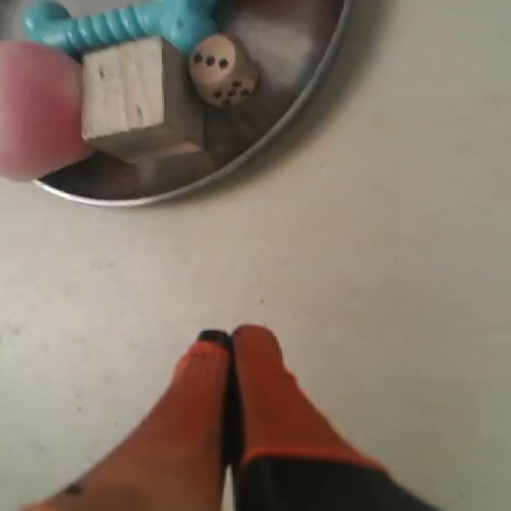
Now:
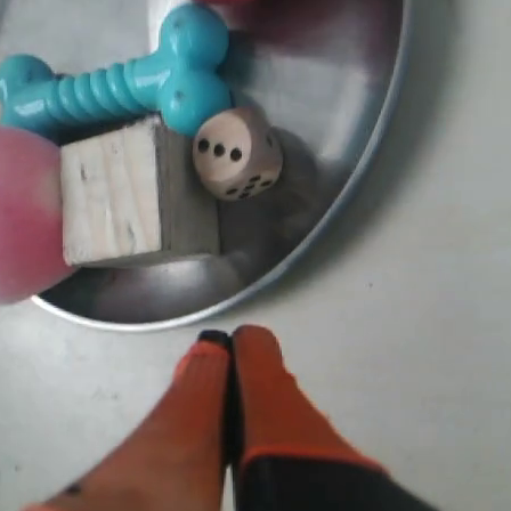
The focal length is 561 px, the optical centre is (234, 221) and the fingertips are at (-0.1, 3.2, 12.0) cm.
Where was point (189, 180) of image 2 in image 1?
[185, 84]
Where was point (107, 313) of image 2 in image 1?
[106, 195]
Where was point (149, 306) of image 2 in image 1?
[142, 188]
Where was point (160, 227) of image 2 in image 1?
[163, 109]
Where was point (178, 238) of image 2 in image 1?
[176, 121]
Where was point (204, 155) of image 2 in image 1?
[198, 64]
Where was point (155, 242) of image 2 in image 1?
[159, 119]
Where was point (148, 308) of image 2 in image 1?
[141, 190]
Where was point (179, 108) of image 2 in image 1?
[179, 33]
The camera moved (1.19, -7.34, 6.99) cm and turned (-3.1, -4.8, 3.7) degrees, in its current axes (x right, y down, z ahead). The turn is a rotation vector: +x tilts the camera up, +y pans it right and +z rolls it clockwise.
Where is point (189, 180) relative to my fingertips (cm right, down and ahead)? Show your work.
Match in image 1: (185, 84)
Lens distortion: small
Corrected for the turn = (185, 84) rotated by (3.1, 4.8, -3.7) degrees = (222, 54)
Parallax in y = 54 - 180 = -126 px
Pixels from centre = 54 - 221 = -167 px
Depth = (focal length · move down - pixels from centre · move ahead) / parallax = (561 · (-7.34) - (-167) · 6.99) / (-126) = (-4117.74 - (-1167.33)) / (-126) = -2950.41 / (-126) = 23.4 cm
Right of the camera = (x - centre x) · depth / focal length = (189 - 234) · 23.4 / 561 = -1.9 cm
Down from the camera = (y - centre y) · depth / focal length = (180 - 221) · 23.4 / 561 = -1.7 cm
From the fingertips = (right, down, depth) - fingertips = (-1.9, -1.7, 23.4) - (-0.1, 3.2, 12.0) = (-1.8, -4.9, 11.4) cm
Between the fingers? no
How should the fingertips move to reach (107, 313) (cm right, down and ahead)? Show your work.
Match in image 1: (106, 195)
Lens distortion: small
Corrected for the turn = (106, 195) rotated by (3.1, 4.8, -3.7) degrees = (152, 172)
Parallax in y = 172 - 313 = -141 px
Pixels from centre = 172 - 221 = -49 px
Depth = (focal length · move down - pixels from centre · move ahead) / parallax = (561 · (-7.34) - (-49) · 6.99) / (-141) = (-4117.74 - (-342.51)) / (-141) = -3775.23 / (-141) = 26.8 cm
Right of the camera = (x - centre x) · depth / focal length = (107 - 234) · 26.8 / 561 = -6.1 cm
Down from the camera = (y - centre y) · depth / focal length = (313 - 221) · 26.8 / 561 = 4.4 cm
From the fingertips = (right, down, depth) - fingertips = (-6.1, 4.4, 26.8) - (-0.1, 3.2, 12.0) = (-6.0, 1.2, 14.8) cm
Between the fingers? no
